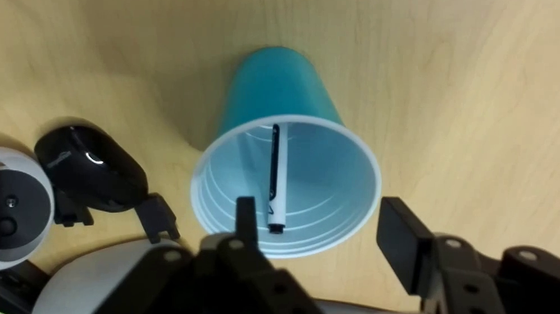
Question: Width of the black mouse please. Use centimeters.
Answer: 5.6

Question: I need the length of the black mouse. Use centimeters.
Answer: 8.7

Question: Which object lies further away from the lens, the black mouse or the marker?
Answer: black mouse

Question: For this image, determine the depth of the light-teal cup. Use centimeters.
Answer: 21.1

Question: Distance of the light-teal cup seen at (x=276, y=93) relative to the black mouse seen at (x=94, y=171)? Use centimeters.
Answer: 16.8

